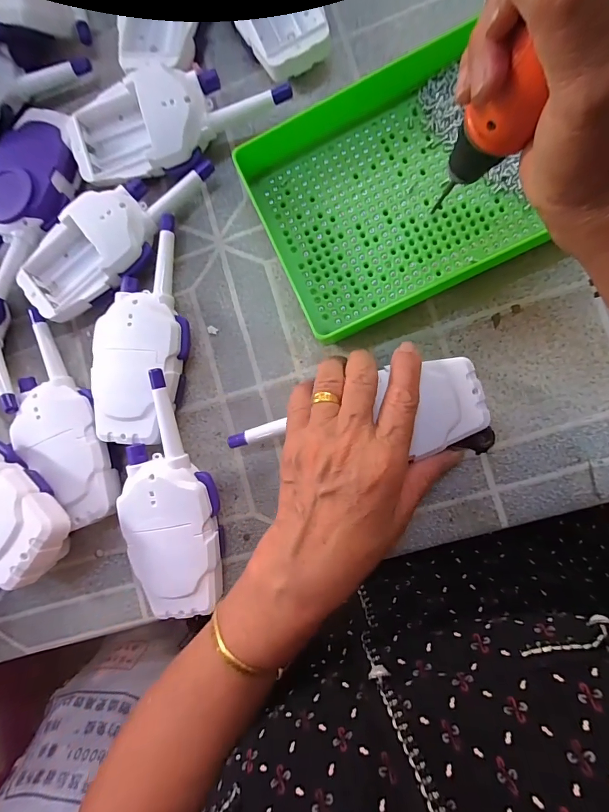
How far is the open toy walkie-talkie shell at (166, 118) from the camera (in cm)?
27.3
